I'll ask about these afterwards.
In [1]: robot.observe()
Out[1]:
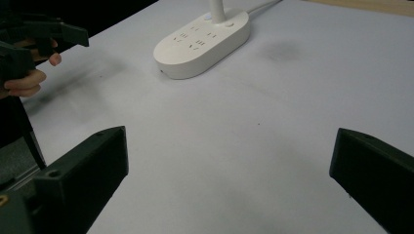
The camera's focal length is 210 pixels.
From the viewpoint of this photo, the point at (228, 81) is 11.9 inches away.
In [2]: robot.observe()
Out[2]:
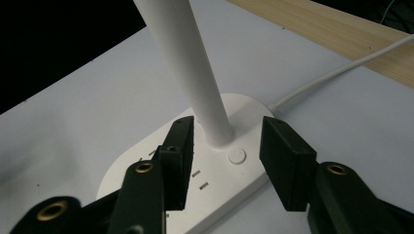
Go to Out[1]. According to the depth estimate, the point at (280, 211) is 7.1 inches from the camera.
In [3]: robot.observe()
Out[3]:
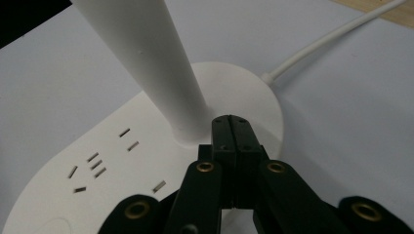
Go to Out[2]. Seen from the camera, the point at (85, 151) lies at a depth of 10.6 inches.
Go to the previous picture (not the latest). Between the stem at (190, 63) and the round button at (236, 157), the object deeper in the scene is the round button.
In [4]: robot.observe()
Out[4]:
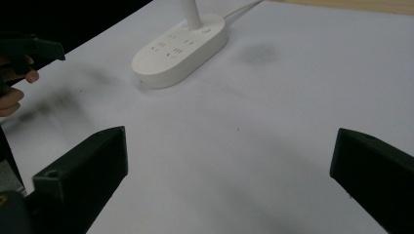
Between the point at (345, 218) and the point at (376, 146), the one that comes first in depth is the point at (376, 146).
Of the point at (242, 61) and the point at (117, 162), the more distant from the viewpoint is the point at (242, 61).
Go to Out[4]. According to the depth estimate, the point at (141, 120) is 11.5 inches from the camera.
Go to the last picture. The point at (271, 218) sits 6.9 inches from the camera.
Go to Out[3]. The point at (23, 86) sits 9.4 inches from the camera.
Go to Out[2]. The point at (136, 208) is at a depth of 2.1 inches.
